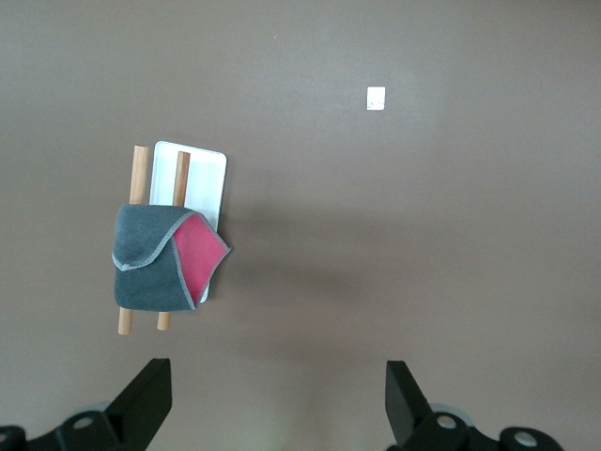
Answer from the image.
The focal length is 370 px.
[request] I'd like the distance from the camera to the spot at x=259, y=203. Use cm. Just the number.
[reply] 55.1
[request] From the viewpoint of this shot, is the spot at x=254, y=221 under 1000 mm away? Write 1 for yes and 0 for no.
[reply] 1
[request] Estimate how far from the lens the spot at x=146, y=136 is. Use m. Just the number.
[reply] 0.534
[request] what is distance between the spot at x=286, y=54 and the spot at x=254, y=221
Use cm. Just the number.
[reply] 24.2
